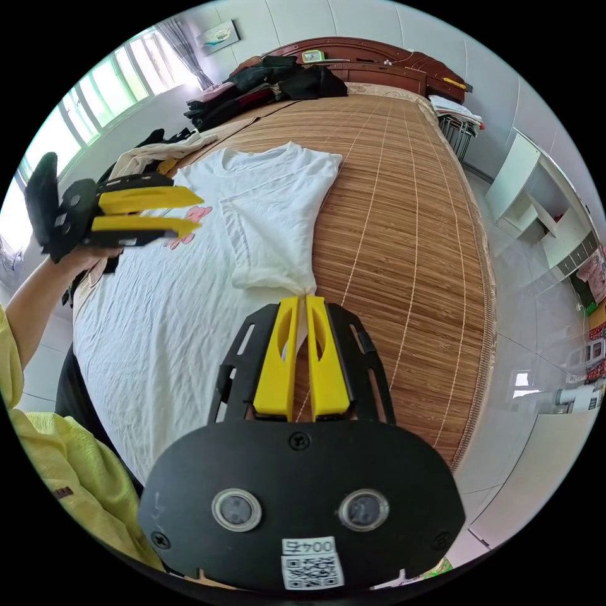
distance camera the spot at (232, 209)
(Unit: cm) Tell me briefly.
Estimated at 24.9 centimetres.

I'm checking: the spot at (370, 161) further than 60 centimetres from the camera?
No.

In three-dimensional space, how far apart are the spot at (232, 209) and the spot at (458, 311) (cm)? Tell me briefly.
The distance is about 34.7 centimetres.

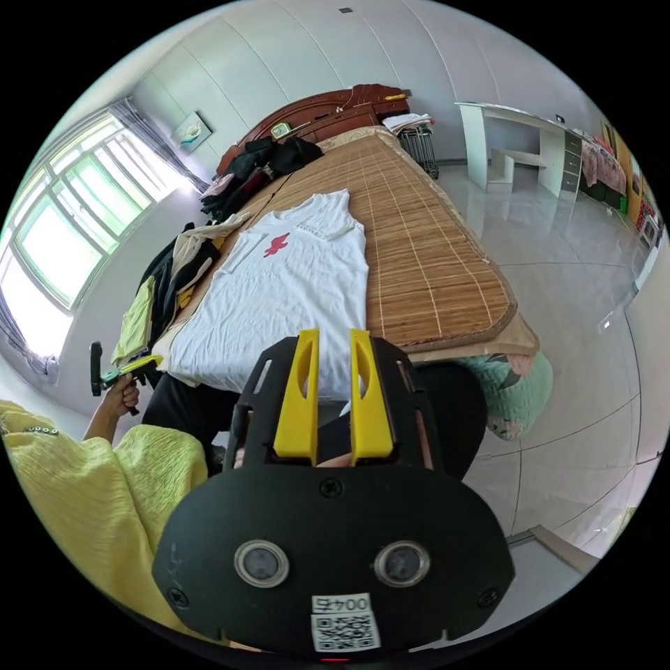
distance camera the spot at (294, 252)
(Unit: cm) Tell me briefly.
Estimated at 47.7 centimetres.

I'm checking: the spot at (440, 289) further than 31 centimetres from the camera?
No.

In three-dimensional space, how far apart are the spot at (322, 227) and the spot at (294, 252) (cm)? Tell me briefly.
The distance is about 10.6 centimetres.

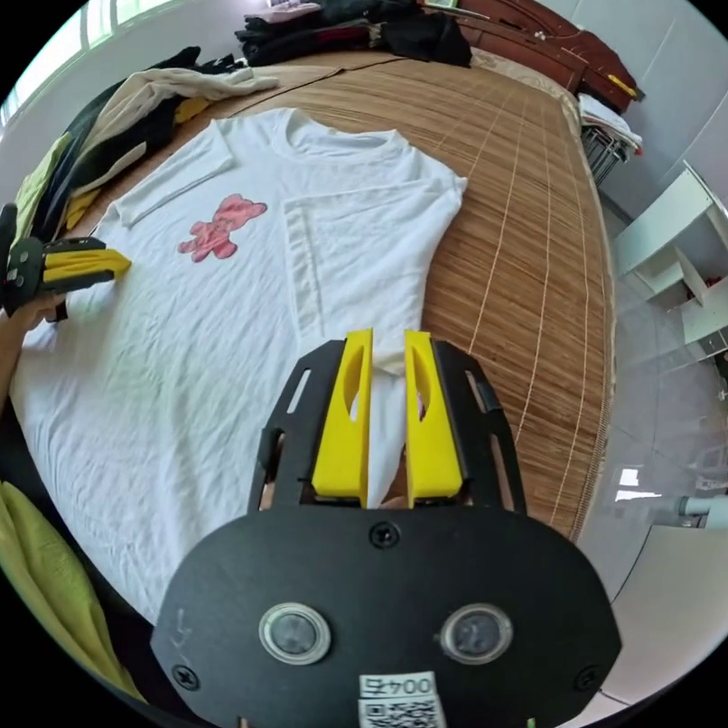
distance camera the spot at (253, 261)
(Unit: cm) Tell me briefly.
Estimated at 22.8 centimetres.

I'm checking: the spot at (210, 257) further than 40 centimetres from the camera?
No.

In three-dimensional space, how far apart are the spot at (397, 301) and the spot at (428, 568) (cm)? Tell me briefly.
The distance is about 20.0 centimetres.

